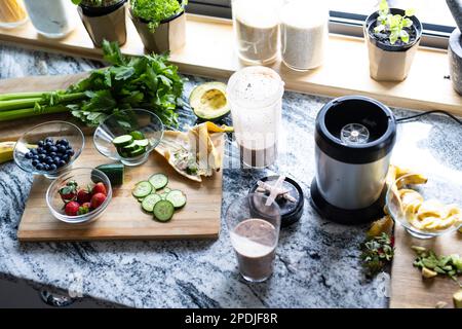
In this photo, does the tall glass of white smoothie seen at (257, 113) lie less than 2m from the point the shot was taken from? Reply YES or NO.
YES
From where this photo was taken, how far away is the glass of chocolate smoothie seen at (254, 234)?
1.33m
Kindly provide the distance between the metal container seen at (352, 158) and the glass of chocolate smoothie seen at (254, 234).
0.18m
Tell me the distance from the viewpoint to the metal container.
1.29m
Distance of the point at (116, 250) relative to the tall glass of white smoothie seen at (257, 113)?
0.31m
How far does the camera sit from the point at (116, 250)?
1.40m
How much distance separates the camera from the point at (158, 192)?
1.45m
